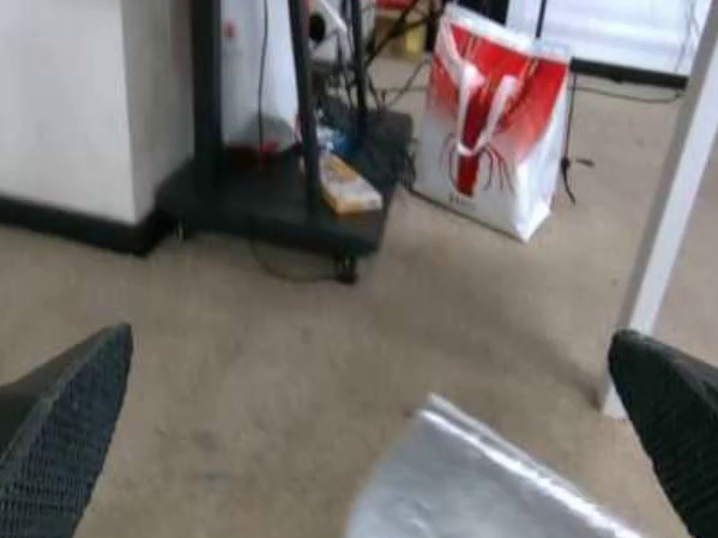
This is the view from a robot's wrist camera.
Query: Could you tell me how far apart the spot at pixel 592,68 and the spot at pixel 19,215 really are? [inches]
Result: 95.1 in
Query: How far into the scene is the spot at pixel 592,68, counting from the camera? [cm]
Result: 268.8 cm
